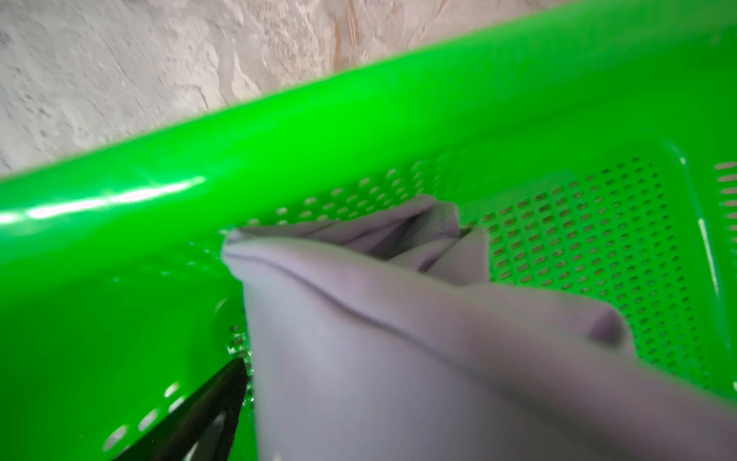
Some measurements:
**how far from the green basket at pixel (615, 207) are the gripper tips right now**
0.183 meters.

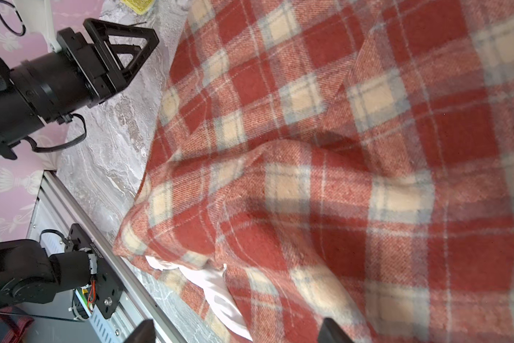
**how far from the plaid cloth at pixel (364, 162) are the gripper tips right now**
0.198 meters.

